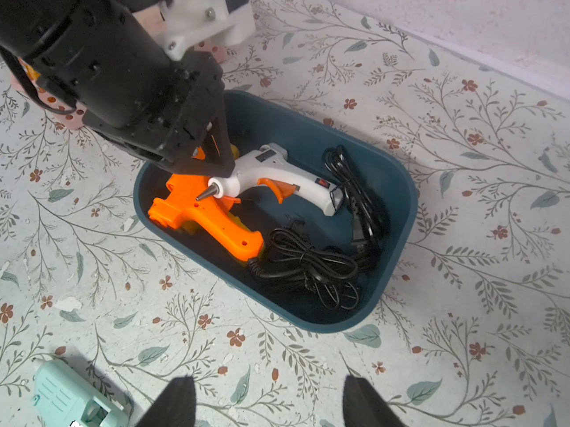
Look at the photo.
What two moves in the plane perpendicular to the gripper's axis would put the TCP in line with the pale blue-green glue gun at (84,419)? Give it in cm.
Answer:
16.0 cm to the left, 16.6 cm down
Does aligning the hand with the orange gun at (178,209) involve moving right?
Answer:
No
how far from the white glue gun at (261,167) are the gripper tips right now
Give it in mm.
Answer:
About 246 mm
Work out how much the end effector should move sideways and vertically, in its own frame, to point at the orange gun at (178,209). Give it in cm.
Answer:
9.0 cm to the left, 2.8 cm down
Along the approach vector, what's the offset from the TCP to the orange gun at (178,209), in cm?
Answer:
About 20.6 cm
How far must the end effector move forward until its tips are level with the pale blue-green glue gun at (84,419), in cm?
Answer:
About 9.7 cm
